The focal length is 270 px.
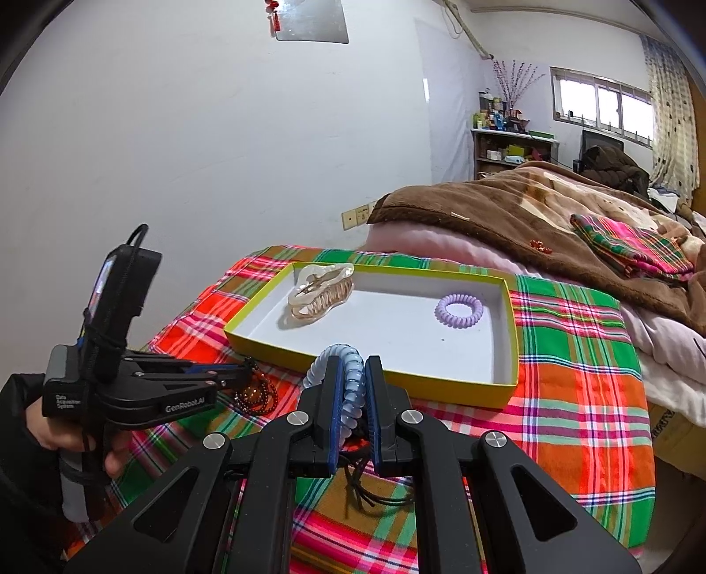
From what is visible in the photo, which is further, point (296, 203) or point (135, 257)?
point (296, 203)

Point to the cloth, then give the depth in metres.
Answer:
(573, 398), 0.166 metres

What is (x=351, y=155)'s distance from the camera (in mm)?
1169

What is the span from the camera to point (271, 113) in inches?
33.04

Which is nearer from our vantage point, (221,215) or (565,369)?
(565,369)

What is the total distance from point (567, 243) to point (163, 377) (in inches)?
27.28

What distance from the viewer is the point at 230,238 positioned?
0.944 metres

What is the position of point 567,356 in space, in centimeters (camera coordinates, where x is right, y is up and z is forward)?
(21.6, -6.0, 20.2)

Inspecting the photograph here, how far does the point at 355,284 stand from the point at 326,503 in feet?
0.841

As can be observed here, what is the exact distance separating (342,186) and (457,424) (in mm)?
1204

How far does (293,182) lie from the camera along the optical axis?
103.2cm

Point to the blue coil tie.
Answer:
(354, 386)

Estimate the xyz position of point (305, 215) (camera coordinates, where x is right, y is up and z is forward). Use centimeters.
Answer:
(-19.7, 35.1, 113.7)

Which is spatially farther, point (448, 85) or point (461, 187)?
point (448, 85)

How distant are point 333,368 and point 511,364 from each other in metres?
0.163

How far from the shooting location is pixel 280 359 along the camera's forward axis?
9.54 inches

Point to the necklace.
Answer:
[256, 395]

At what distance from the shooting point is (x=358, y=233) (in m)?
1.385

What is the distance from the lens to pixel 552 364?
0.200 meters

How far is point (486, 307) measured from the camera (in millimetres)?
282
